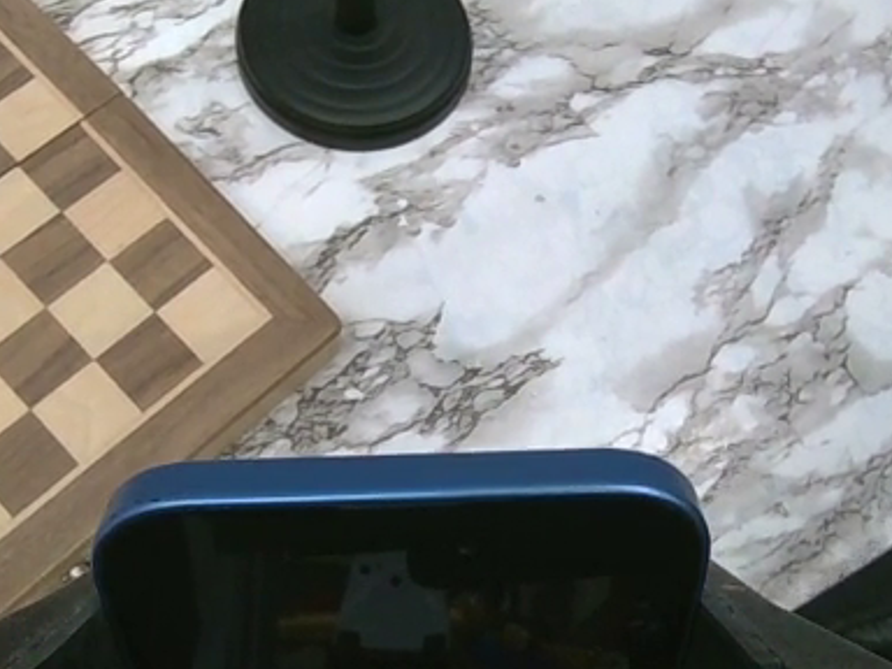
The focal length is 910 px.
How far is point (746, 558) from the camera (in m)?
0.393
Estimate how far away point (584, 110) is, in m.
0.444
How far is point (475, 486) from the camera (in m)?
0.097
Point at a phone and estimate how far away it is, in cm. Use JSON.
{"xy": [403, 665], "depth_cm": 11.2}
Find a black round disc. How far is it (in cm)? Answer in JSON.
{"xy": [377, 89], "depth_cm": 41.7}
